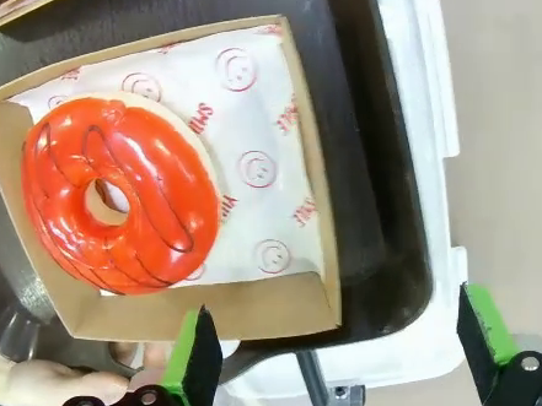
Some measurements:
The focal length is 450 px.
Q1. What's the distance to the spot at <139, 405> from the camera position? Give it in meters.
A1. 0.093 m

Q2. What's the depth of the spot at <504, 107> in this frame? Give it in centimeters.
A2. 37.1 cm

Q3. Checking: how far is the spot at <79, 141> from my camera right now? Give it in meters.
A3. 0.154 m

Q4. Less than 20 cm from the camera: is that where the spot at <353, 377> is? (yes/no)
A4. no

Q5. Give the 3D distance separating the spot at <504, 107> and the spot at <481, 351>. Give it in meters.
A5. 0.335 m

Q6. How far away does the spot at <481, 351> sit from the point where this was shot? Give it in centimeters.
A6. 10.7 cm

